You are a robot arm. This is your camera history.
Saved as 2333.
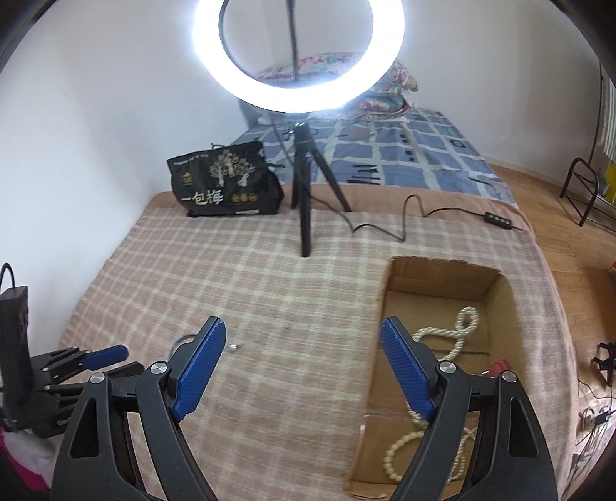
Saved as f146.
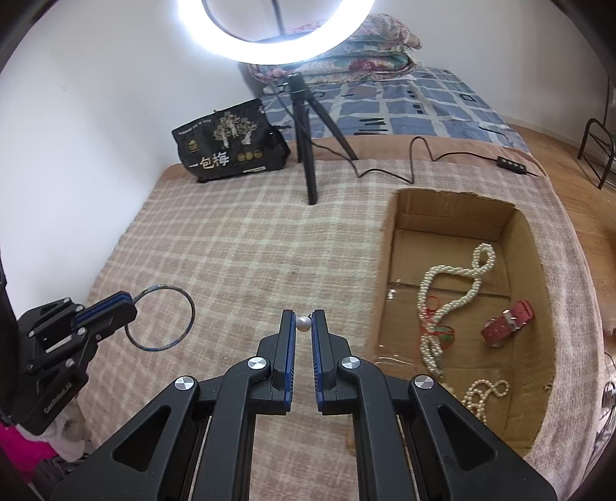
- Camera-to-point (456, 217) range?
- ~0.233 metres
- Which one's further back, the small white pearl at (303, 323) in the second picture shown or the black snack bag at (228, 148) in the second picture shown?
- the black snack bag
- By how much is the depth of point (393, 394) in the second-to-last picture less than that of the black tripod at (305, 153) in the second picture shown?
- 0.122 metres
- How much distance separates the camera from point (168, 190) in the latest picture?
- ~0.532 metres
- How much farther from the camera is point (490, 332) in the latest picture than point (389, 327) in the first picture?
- 0.045 metres
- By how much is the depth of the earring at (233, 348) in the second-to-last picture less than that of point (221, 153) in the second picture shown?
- 0.150 metres
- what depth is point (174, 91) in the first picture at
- ~0.540 metres
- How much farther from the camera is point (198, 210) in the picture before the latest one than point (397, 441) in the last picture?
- 0.433 metres
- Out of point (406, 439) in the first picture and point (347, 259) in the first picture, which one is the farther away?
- point (347, 259) in the first picture
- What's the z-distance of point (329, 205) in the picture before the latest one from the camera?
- ~0.450 metres
